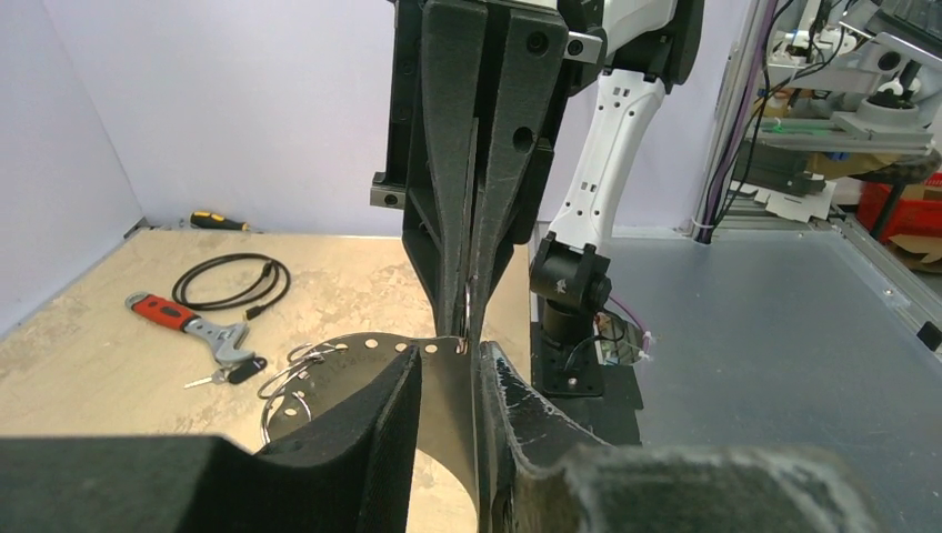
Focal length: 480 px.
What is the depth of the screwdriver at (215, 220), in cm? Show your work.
True span ≈ 10.3 cm
Endpoints: (190, 218), (246, 224)
Apparent span = sqrt((246 - 190)^2 + (224 - 218)^2) = 56 px
Distance from the camera = focal length * true span / apparent span = 480 * 10.3 / 56 = 88.3 cm
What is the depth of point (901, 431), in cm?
50.2
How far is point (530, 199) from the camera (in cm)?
21.4
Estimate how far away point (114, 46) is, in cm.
73.7
